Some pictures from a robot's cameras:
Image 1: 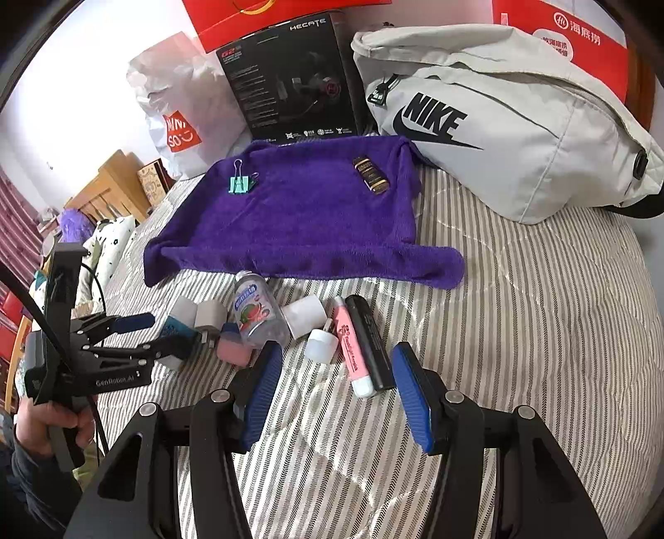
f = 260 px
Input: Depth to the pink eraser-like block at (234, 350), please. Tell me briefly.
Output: Its depth is about 0.206 meters.
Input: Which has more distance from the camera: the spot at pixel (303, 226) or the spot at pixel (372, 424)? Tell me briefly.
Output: The spot at pixel (303, 226) is deeper.
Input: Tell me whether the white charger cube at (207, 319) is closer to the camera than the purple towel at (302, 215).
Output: yes
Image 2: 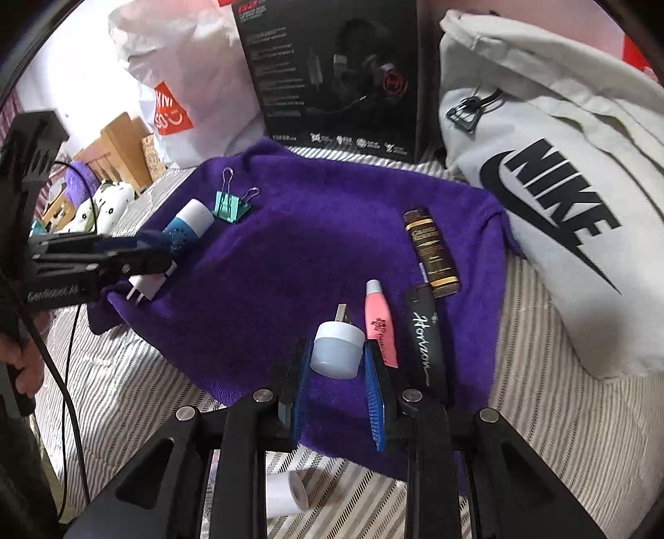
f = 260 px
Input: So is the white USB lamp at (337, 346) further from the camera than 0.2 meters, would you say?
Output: no
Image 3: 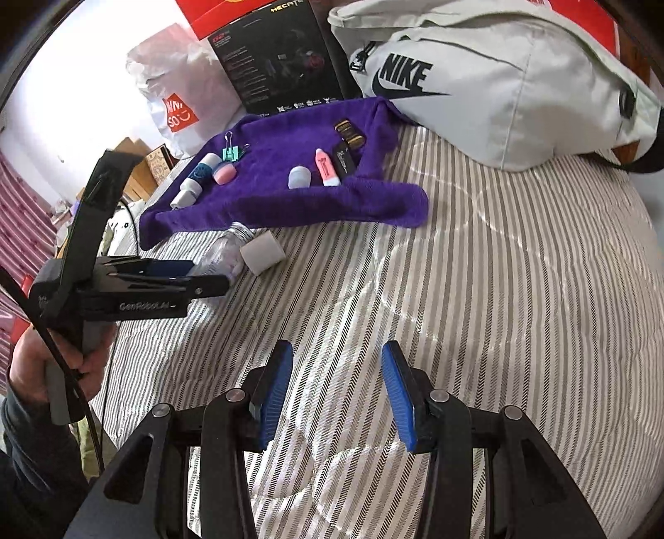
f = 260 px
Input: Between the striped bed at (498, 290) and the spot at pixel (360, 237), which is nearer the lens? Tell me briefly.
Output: The striped bed at (498, 290) is nearer the lens.
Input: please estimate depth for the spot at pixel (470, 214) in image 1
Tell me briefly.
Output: Approximately 0.250 meters.
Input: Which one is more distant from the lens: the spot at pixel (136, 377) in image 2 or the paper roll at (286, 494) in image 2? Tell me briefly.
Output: The spot at pixel (136, 377) in image 2 is farther.
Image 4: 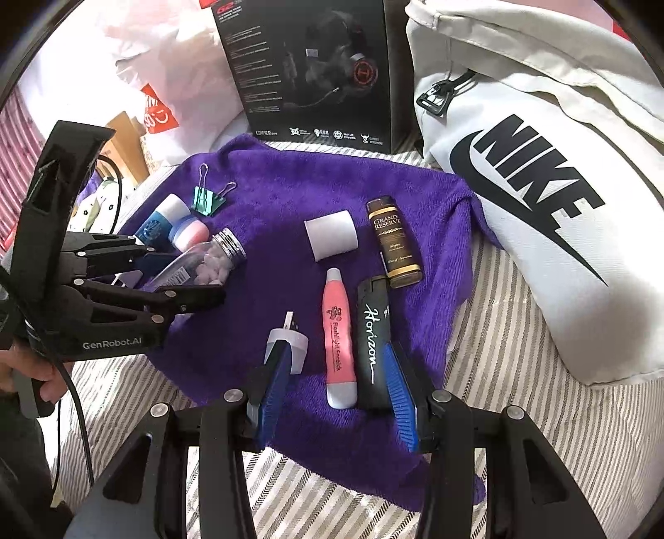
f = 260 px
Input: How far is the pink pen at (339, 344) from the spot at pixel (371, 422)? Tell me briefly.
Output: Close to 0.047 meters.
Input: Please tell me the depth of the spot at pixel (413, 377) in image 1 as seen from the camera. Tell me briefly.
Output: 0.087 meters, roughly.
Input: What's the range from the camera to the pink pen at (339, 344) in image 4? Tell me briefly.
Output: About 0.140 meters.
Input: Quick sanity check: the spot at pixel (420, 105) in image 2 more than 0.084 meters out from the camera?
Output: yes
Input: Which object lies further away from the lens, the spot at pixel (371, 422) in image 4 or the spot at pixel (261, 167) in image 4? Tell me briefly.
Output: Probably the spot at pixel (261, 167) in image 4.
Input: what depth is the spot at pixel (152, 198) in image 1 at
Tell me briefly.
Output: The spot at pixel (152, 198) in image 1 sits about 0.744 meters away.
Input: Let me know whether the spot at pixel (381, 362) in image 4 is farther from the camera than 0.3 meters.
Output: no
